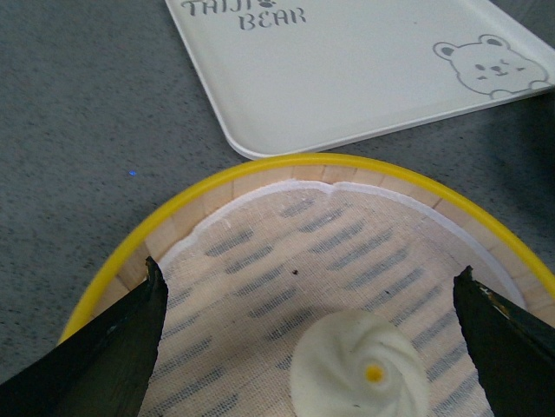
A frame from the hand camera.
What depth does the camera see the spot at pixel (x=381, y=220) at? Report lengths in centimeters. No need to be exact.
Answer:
Relative to the camera, the spot at pixel (x=381, y=220) sits at a depth of 21 cm.
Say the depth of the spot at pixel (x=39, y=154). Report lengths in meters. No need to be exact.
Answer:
From where the picture was taken, the spot at pixel (x=39, y=154) is about 0.24 m away.
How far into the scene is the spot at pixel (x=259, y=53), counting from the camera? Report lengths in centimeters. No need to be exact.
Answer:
From the viewpoint of this photo, the spot at pixel (x=259, y=53) is 32 cm away.
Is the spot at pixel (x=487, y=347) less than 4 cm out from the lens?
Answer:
no
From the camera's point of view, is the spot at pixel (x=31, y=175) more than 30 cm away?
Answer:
no
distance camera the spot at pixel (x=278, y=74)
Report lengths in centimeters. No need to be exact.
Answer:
The camera sees the spot at pixel (x=278, y=74) at a depth of 31 cm.
